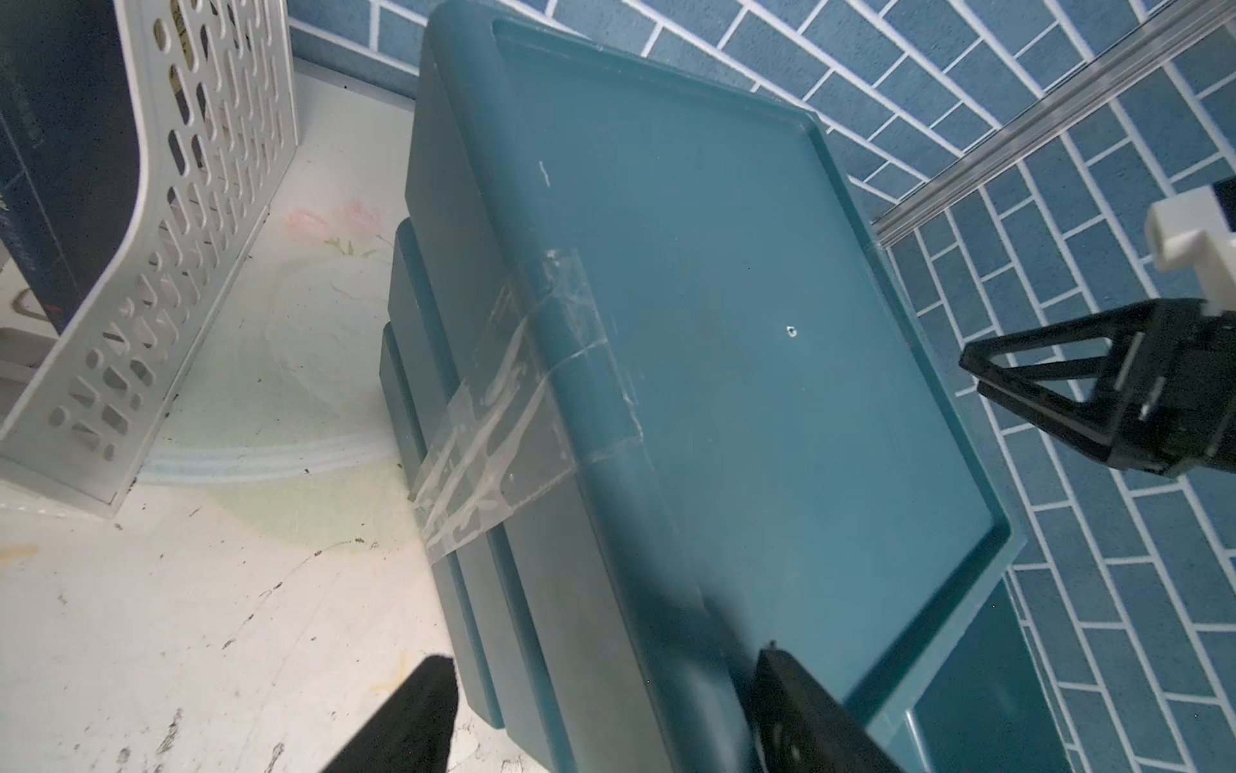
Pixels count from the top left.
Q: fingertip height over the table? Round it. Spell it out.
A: twenty-one centimetres
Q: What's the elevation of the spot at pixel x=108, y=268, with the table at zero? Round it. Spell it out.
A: nine centimetres
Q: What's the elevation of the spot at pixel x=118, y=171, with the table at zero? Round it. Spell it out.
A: ten centimetres
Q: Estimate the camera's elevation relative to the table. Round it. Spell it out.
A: thirty centimetres
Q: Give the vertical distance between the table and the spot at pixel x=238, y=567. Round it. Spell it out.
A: zero centimetres
